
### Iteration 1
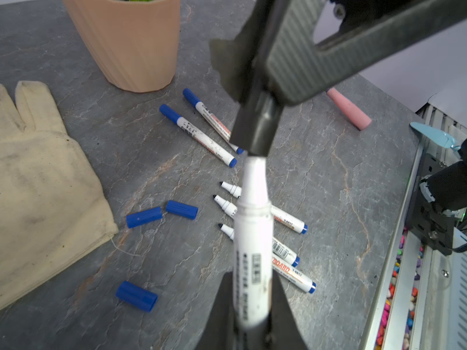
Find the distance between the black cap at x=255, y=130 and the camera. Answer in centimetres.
5.7
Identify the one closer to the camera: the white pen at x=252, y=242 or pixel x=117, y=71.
white pen at x=252, y=242

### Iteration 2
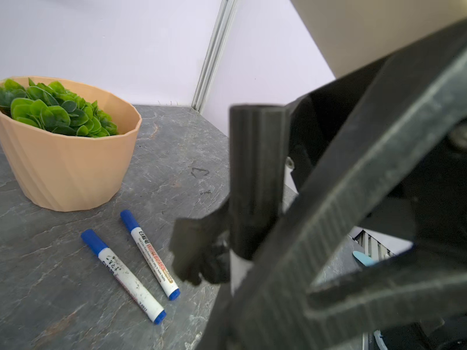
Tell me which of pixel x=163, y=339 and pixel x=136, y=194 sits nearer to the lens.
pixel x=163, y=339
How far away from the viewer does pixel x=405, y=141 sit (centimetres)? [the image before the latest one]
39.2
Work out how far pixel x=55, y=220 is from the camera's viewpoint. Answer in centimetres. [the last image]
26.0

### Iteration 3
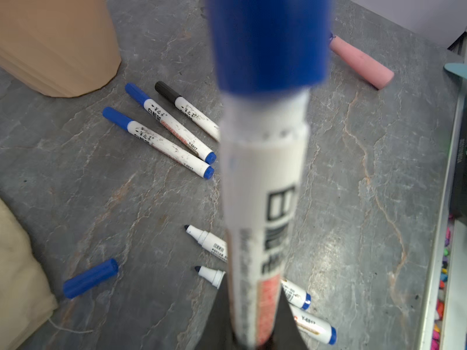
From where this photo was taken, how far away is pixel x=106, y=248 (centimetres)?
18.3
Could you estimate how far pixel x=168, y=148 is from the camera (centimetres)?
21.0
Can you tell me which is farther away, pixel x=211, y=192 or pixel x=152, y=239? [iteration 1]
pixel x=211, y=192
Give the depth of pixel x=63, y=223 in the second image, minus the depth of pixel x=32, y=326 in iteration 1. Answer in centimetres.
8.6
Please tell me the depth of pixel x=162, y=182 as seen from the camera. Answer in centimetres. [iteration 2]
38.6
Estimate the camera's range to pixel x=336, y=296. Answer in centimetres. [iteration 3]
17.6
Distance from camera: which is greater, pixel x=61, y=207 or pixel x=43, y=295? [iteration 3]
pixel x=61, y=207
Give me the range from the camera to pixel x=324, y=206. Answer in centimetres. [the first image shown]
28.0
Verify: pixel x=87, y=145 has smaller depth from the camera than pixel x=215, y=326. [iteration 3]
No
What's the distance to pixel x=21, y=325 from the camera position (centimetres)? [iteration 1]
17.4
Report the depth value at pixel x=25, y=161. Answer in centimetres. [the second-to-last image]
21.3
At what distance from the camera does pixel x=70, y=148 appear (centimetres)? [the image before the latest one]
20.8
